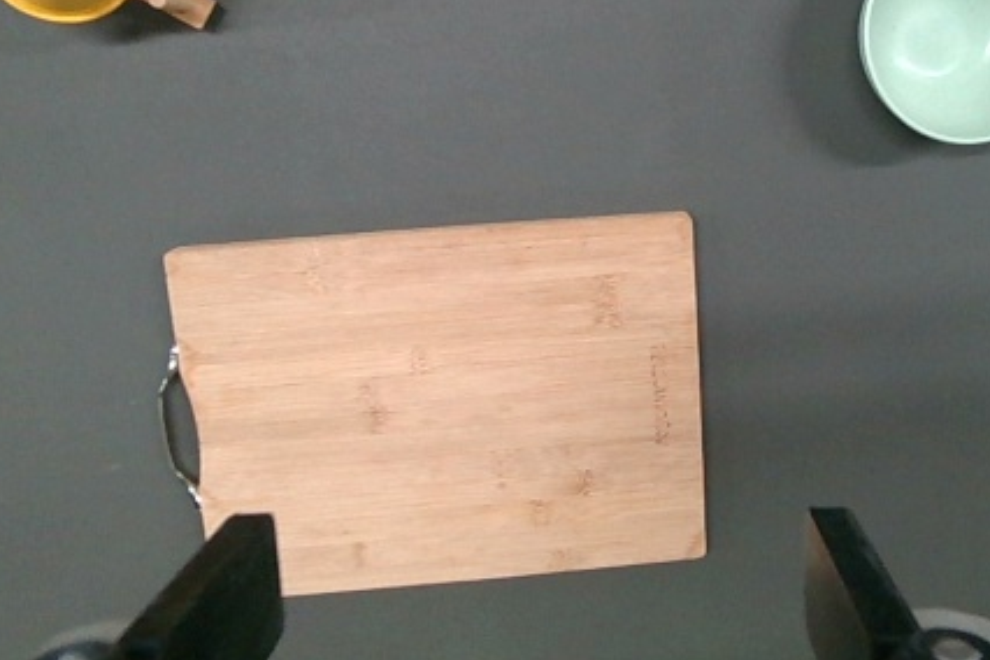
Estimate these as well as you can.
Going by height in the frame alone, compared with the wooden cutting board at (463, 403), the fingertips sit lower.
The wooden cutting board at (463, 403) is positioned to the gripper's left.
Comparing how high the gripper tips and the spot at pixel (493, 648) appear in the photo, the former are higher.
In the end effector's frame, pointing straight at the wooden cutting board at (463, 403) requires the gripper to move down.
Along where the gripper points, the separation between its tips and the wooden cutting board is 41.4 cm.
